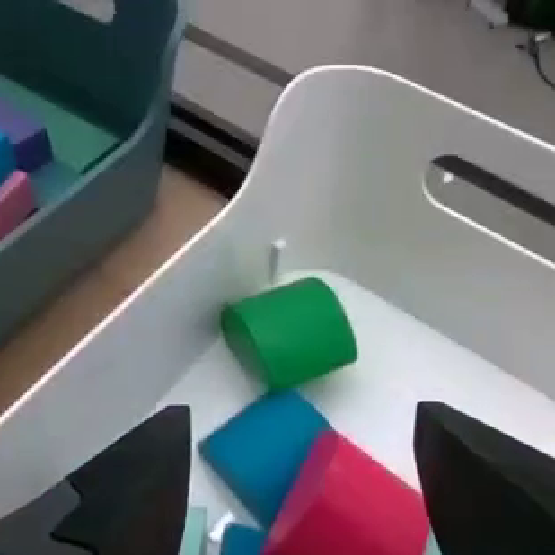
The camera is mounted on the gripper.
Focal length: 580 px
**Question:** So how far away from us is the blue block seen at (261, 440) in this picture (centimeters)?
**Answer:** roughly 16.3 centimeters

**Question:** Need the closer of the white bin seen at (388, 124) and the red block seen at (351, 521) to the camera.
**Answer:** the red block

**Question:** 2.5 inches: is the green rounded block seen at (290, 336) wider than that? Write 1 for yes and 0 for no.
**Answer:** 0

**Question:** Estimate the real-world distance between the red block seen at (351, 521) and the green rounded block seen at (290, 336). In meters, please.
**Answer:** roughly 0.055 meters

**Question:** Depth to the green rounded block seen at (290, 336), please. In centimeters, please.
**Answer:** roughly 16.6 centimeters

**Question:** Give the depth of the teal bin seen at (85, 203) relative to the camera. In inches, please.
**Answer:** roughly 7.0 inches

